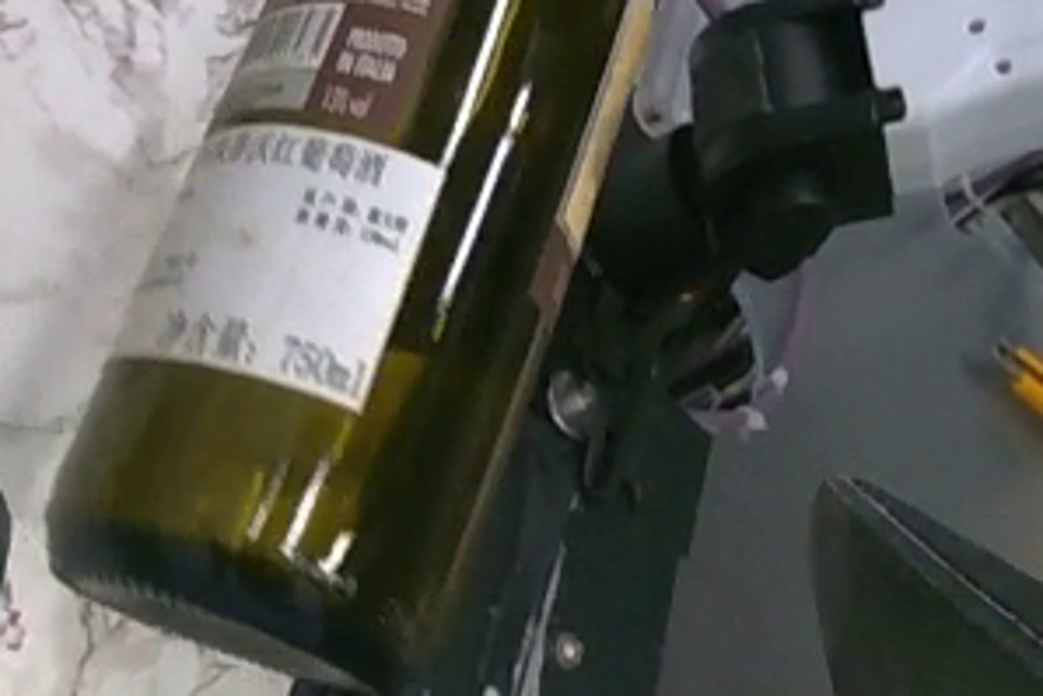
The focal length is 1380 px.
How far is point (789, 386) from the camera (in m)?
0.658
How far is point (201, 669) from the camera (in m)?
0.399
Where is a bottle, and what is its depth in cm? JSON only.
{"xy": [302, 414], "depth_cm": 21.7}
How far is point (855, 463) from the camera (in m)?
0.675
